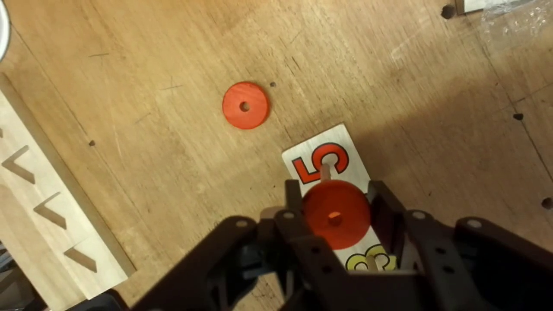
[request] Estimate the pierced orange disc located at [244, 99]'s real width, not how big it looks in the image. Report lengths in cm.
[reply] Roughly 3.6 centimeters.
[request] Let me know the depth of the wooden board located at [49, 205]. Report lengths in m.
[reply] Somewhere near 0.285 meters.
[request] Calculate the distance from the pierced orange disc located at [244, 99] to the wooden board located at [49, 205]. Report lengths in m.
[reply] I get 0.205 meters.
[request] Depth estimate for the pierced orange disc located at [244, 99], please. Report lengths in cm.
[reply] The pierced orange disc located at [244, 99] sits about 24.3 centimeters away.
